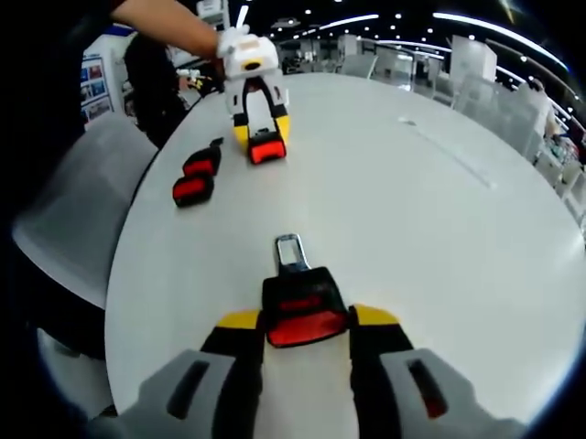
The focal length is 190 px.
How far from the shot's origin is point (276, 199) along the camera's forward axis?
21.0 cm

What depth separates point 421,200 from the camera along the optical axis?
0.643ft

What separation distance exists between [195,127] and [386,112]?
0.547 m

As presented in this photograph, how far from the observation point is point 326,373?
0.325 feet

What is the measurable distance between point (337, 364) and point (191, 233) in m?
0.186

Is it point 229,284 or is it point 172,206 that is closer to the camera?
point 229,284

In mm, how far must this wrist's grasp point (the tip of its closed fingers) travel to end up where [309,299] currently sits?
25

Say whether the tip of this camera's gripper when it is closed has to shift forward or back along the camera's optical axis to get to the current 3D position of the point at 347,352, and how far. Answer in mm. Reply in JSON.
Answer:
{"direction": "back", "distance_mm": 19}

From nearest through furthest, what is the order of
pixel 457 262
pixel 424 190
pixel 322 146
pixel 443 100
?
pixel 457 262, pixel 424 190, pixel 322 146, pixel 443 100

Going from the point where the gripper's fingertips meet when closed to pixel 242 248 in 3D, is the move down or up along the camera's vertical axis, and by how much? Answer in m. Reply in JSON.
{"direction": "up", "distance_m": 0.039}

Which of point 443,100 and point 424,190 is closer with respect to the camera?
point 424,190

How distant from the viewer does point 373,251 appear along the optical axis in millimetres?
159

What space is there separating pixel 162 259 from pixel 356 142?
1.066 feet

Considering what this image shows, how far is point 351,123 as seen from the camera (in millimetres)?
356

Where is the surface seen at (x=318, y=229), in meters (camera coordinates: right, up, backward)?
(0.018, -0.005, -0.179)

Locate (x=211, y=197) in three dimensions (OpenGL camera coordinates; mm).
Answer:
(-111, 34, -225)

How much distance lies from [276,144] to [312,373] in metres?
0.249

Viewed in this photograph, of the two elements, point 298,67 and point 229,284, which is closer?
point 229,284

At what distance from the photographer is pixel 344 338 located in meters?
0.113

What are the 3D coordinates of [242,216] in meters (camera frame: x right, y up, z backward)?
(-0.060, 0.008, -0.198)

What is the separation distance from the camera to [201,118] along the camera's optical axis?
54.2 centimetres

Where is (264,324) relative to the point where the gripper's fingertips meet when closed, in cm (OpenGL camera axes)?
(-2.4, 0.5, 2.8)

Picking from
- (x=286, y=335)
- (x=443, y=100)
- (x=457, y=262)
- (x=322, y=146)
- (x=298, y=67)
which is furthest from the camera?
(x=298, y=67)

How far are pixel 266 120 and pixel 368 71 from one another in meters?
1.210

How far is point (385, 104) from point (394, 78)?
5.439 metres

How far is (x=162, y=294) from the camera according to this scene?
0.141 metres

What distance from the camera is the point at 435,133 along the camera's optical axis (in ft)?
1.097
